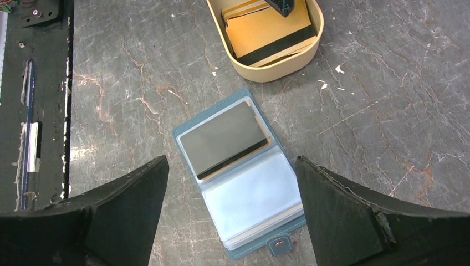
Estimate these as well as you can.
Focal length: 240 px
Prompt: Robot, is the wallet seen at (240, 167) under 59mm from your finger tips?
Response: No.

